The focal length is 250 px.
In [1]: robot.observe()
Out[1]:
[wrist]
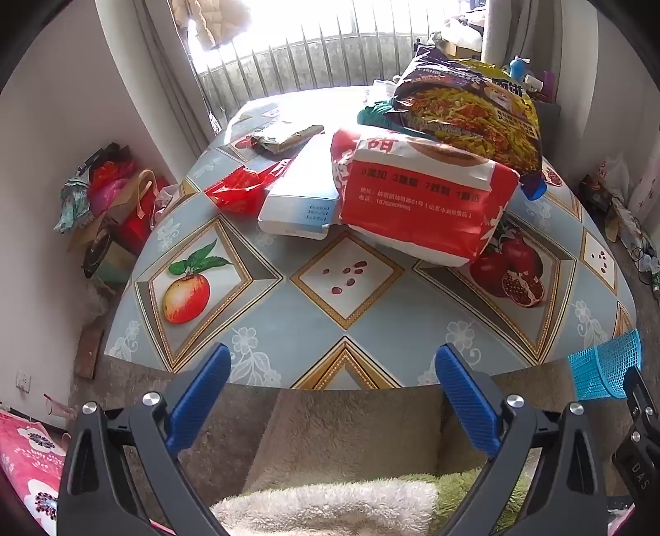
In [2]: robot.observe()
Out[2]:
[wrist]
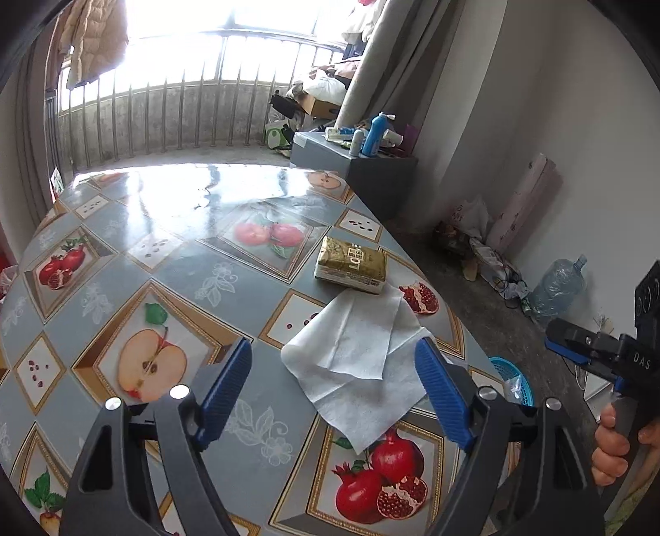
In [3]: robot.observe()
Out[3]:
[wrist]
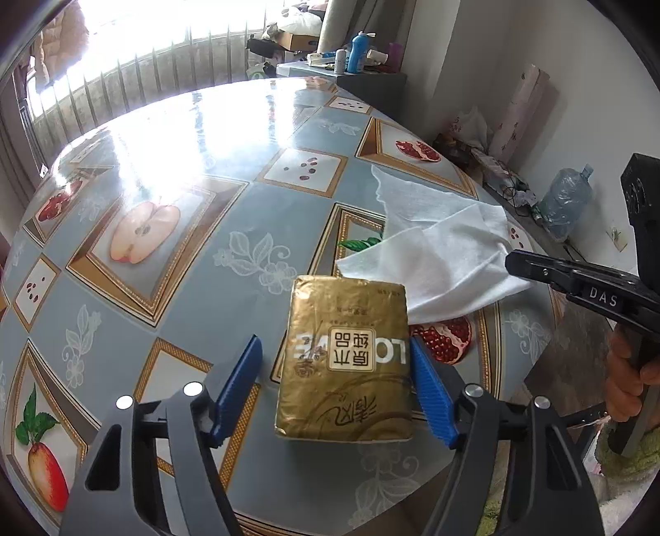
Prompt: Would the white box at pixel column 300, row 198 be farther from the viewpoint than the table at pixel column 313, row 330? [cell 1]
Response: Yep

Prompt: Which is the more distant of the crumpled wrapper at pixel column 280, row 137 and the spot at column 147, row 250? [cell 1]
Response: The crumpled wrapper at pixel column 280, row 137

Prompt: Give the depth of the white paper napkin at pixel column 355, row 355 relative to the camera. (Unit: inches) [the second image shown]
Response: Around 8.8 inches

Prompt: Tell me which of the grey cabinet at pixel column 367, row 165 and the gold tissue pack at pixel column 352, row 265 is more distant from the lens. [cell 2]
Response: The grey cabinet

